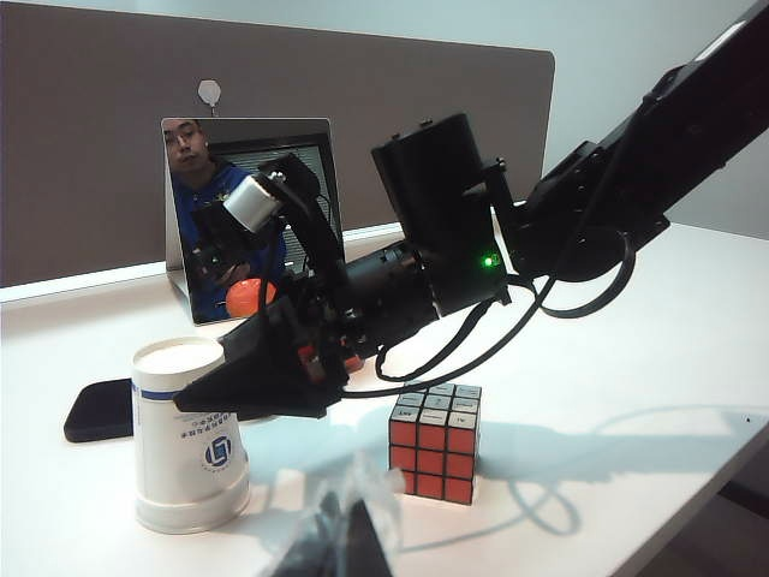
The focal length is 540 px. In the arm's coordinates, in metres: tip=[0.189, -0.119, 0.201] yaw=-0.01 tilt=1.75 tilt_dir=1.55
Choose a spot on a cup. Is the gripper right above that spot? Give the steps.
Cup: pixel (190, 439)
Spot straight below the gripper: below the picture
Offset right in the picture ≈ -0.118 m
Offset up in the picture ≈ 0.201 m
Picture right, in the arm's axes = (cos(yaw), sin(yaw)) = (cos(-0.01), sin(-0.01)) = (1.000, -0.010)
Picture up, in the arm's axes = (-sin(yaw), cos(yaw)) = (0.010, 1.000)
Move = offset right × picture right + offset up × picture up = -0.118 × (1.000, -0.010) + 0.201 × (0.010, 1.000) = (-0.116, 0.202) m
New position = tip + move = (0.189, -0.119) + (-0.116, 0.202) = (0.073, 0.083) m
Length of the move = √((-0.116)² + 0.202²) = 0.233 m
Lined up (within 0.02 m)? 0.233 ≥ 0.02, so no
